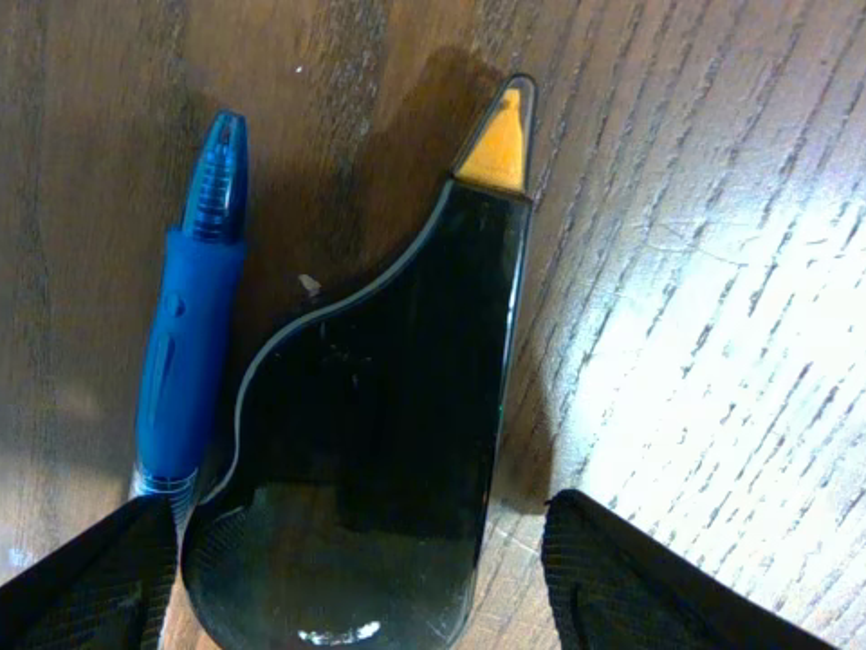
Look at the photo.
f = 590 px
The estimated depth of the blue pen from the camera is 3.3 inches.
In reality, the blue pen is 0.4 inches wide.
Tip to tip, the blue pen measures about 2.4 inches.
